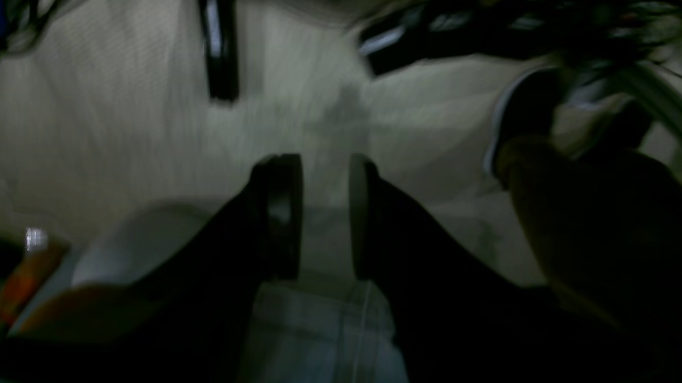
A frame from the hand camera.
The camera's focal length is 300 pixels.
Estimate depth: pixel [380, 144].
(a) 27.0 centimeters (b) 9.2 centimeters (c) 46.1 centimeters (d) 15.8 centimeters
-> (a)
Please estimate how far pixel [366, 126] lies from pixel [377, 114].
-> 1.5 centimeters.
What is the depth value of pixel [375, 124]?
(a) 47.0 centimeters (b) 25.8 centimeters
-> (b)
distance from camera to pixel [374, 117]?
(a) 25.4 centimeters (b) 14.3 centimeters
-> (a)
How far is pixel [377, 114] from where the picture was taken?
(a) 5.9 centimeters (b) 12.2 centimeters (c) 25.2 centimeters
-> (c)
For this image, determine the depth of pixel [465, 79].
(a) 2.2 centimeters (b) 10.4 centimeters (c) 22.6 centimeters (d) 4.8 centimeters
-> (c)
